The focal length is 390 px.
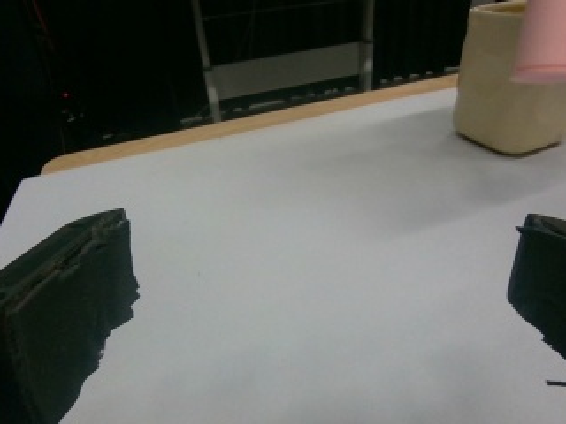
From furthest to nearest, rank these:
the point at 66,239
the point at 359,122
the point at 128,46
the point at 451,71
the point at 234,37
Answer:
the point at 451,71 > the point at 234,37 > the point at 128,46 > the point at 359,122 > the point at 66,239

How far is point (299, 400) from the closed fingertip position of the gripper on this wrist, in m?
0.095

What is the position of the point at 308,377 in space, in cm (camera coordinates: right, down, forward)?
(1.2, 7.7, 17.9)

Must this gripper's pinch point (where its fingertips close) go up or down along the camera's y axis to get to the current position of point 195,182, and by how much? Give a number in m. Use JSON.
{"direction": "up", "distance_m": 0.033}

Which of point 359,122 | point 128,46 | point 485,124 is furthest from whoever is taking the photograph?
point 128,46

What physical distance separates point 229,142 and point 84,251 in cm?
34.8

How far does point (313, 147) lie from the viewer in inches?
14.93

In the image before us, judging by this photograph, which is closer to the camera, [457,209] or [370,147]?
[457,209]

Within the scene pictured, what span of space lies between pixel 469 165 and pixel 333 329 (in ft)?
0.685

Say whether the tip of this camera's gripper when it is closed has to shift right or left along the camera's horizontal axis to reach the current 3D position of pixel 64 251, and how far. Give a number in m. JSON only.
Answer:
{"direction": "left", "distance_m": 0.049}

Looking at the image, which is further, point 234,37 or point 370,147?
point 234,37

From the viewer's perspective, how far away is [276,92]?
1.796 metres

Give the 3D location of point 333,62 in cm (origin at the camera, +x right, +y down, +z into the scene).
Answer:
(23.5, -69.5, 178.5)

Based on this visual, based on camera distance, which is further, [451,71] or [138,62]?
[451,71]

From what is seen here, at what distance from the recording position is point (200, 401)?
17.3cm

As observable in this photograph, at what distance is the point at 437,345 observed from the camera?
18.6 centimetres

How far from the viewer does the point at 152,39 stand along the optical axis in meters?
1.498

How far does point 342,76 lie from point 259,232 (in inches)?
67.99

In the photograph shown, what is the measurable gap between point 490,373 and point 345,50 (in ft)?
5.902

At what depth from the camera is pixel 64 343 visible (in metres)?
0.064

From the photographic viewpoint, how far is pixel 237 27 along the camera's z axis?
165.1 cm

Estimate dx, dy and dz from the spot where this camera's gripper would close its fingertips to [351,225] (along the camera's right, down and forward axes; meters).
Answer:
(0.038, 0.002, 0.157)

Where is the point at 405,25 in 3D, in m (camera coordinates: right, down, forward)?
(0.725, -1.100, 2.252)

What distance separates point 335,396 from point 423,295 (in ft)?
0.257

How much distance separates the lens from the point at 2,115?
116.7 centimetres

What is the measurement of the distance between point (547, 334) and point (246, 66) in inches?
68.61

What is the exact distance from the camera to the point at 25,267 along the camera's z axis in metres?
0.063
